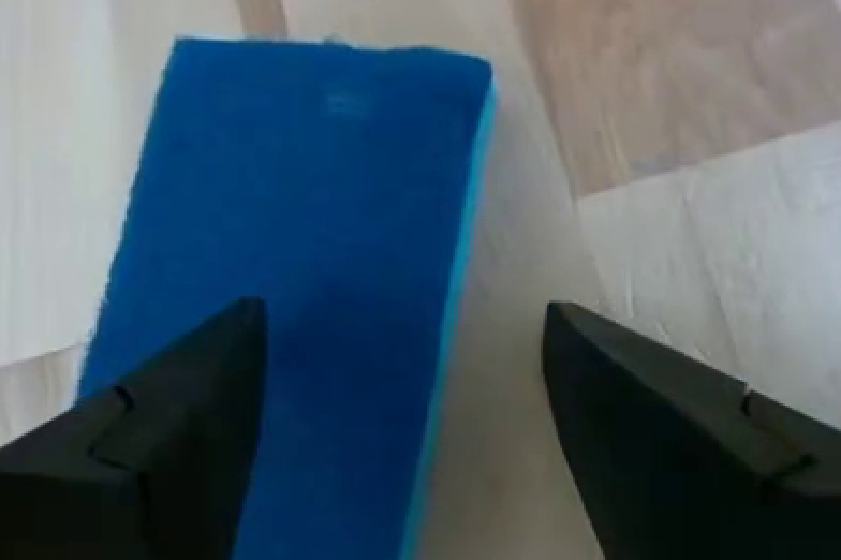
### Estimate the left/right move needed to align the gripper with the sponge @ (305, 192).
Should be 1.7 cm to the left.

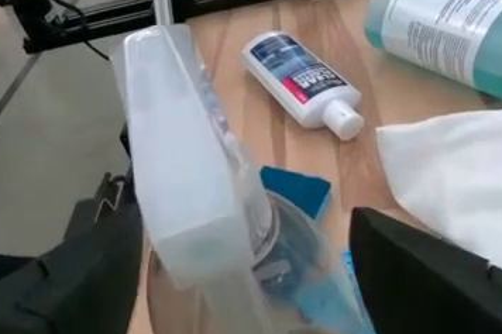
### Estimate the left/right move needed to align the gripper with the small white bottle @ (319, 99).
Should be 9.5 cm to the right.

